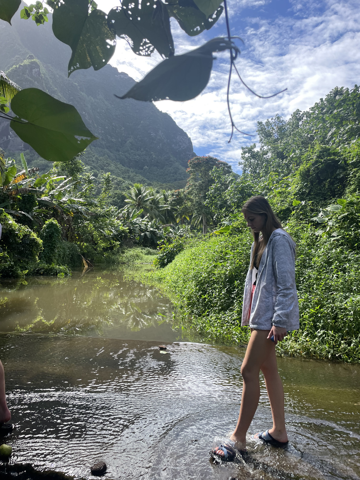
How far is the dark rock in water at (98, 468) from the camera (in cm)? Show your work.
Opposite edges: (90, 468), (106, 468)
Actual span ≈ 7.7 cm
Apparent span = 106 − 90 = 16 px
Focal length ≈ 310 px
Depth = focal length × actual span / apparent span = 310 × 7.7 / 16 = 149.2 cm
